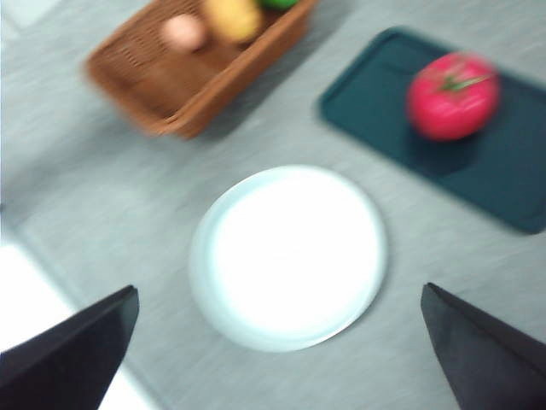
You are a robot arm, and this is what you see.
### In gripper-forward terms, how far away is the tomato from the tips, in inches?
Approximately 10.3 inches.

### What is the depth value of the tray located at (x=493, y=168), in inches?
Approximately 14.9 inches.

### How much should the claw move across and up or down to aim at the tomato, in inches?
Right 6.2 inches, up 1.5 inches.

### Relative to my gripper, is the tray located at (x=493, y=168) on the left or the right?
Right.

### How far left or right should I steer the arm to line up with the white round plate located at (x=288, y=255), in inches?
Right 0.3 inches.

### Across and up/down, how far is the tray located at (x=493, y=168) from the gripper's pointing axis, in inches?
Right 8.2 inches, down 1.3 inches.

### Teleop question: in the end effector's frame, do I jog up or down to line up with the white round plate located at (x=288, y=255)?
Down.

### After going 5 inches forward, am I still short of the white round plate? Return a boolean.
True

